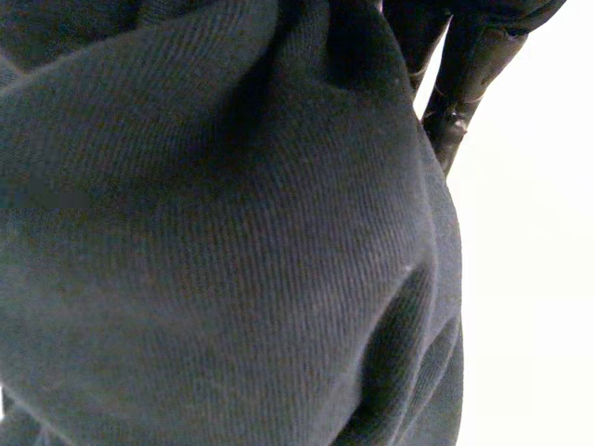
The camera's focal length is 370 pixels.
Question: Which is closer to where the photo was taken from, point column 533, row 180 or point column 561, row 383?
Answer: Point column 561, row 383.

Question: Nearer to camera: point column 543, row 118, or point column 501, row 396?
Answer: Point column 501, row 396.

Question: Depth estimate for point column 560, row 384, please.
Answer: 41.3 centimetres.

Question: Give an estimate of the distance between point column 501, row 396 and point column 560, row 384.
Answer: 6.6 centimetres.

